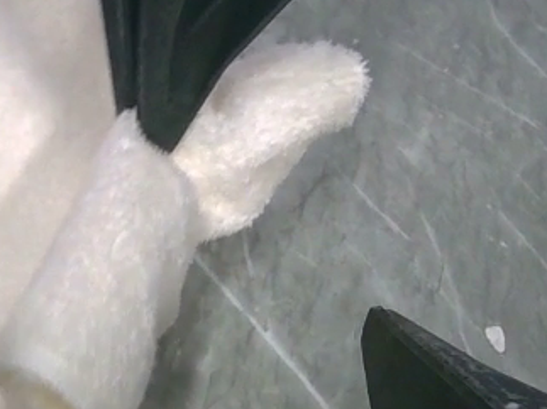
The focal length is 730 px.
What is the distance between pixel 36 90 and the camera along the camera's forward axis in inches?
9.05

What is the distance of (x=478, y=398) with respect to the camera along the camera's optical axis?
3.89 inches

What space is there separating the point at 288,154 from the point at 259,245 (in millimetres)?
57

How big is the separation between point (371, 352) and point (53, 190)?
0.382 ft

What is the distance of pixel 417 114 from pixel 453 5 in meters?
0.079

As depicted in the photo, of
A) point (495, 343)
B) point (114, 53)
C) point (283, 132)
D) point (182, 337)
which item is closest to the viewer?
point (114, 53)

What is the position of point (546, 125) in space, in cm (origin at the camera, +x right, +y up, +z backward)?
(12.7, 3.6, -36.2)

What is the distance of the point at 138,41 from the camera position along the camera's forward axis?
0.175m

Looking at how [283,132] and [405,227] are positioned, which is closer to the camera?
[283,132]

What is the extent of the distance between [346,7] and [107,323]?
232mm

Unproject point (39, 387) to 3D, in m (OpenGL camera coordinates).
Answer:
(-0.048, -0.037, -0.143)

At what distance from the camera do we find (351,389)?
0.253 meters

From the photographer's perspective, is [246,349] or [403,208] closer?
[246,349]

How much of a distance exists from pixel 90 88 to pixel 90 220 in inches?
3.35

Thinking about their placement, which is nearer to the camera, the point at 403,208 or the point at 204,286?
the point at 204,286

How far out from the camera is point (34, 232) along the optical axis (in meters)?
0.210

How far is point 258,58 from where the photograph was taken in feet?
0.714

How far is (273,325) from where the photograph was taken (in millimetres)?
252

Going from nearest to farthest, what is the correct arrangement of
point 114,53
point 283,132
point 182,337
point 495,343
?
point 114,53, point 283,132, point 182,337, point 495,343

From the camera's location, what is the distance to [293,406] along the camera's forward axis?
24.1 cm

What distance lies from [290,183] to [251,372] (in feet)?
0.256

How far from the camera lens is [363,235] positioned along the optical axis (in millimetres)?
286

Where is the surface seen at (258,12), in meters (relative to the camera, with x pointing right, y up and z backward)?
(-0.005, 0.049, -0.190)
